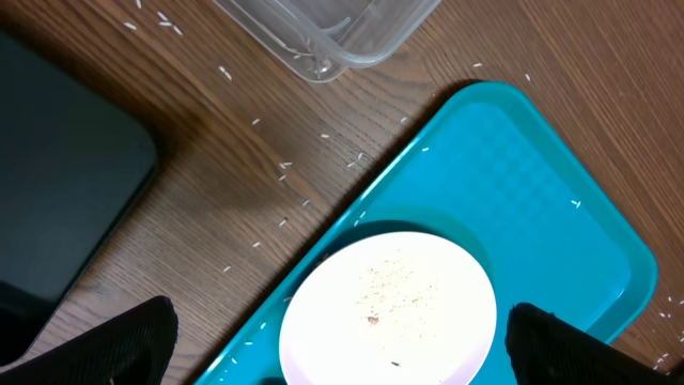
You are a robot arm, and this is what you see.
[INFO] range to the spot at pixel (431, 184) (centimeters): 28.4
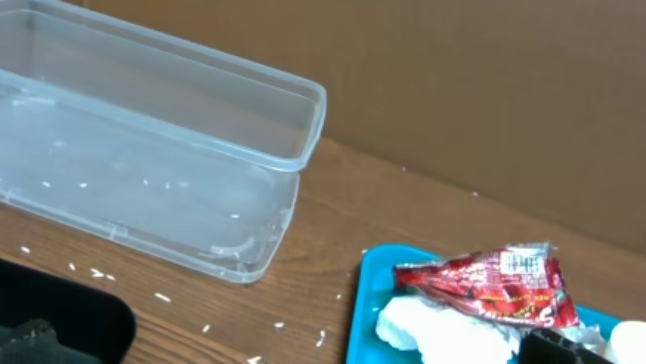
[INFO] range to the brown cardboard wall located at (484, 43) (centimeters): 54.2
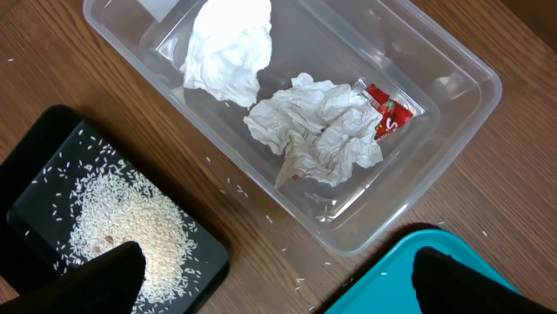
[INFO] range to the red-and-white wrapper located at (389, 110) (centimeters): 27.8
